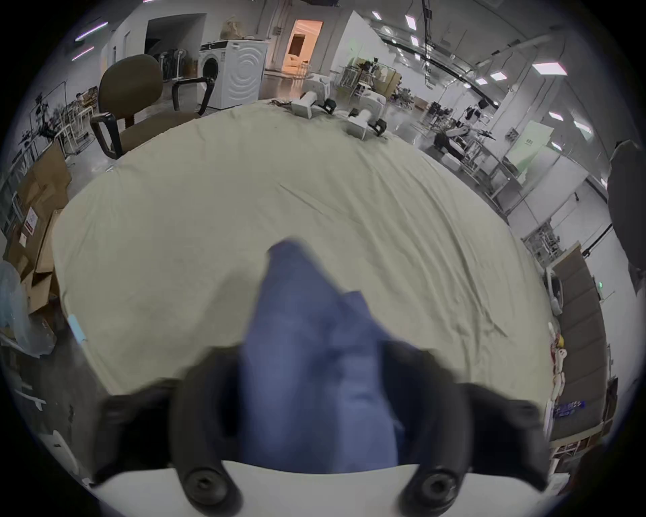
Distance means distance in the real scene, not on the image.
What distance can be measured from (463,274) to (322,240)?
0.312 m

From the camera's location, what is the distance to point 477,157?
2794 millimetres

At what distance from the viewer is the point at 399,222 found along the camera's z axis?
0.350m

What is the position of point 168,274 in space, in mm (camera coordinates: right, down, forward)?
(-184, 18, 179)

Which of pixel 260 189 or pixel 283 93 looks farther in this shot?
pixel 283 93

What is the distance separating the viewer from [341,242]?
280 millimetres

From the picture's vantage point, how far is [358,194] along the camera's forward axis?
36.0 centimetres

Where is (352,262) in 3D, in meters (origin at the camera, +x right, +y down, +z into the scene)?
(0.041, 0.004, 0.266)

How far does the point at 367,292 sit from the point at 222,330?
0.180 metres

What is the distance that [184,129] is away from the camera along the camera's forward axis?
36.0 centimetres

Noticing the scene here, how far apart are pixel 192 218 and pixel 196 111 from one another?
0.930 m

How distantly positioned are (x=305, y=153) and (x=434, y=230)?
1.127 feet

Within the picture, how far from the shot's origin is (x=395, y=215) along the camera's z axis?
36.0cm

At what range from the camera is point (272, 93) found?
92.15 inches

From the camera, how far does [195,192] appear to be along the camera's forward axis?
0.834 feet

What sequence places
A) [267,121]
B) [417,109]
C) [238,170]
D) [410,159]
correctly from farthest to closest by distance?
[417,109]
[410,159]
[267,121]
[238,170]

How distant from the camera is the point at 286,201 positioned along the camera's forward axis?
0.293m

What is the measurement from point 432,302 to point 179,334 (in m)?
0.345

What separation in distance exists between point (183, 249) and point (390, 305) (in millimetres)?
284

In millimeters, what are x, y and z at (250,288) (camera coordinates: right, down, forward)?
(-81, 33, 203)

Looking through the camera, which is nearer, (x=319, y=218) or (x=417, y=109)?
(x=319, y=218)

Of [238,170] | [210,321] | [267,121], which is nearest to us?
[210,321]

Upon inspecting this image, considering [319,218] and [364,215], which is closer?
[319,218]
